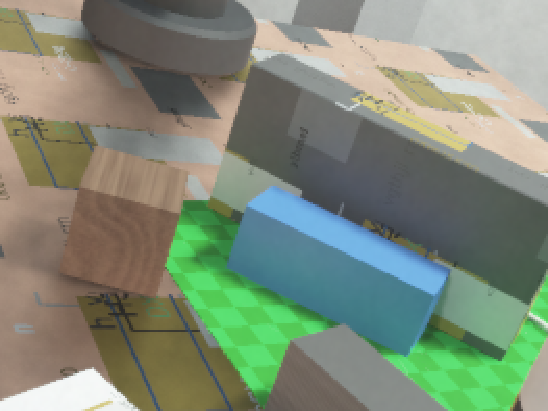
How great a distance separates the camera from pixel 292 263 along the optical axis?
501mm

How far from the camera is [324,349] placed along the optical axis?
408 mm

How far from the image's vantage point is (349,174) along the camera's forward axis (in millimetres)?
523

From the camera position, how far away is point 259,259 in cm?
50.7

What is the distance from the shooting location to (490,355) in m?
0.516

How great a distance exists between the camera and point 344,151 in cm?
52.0
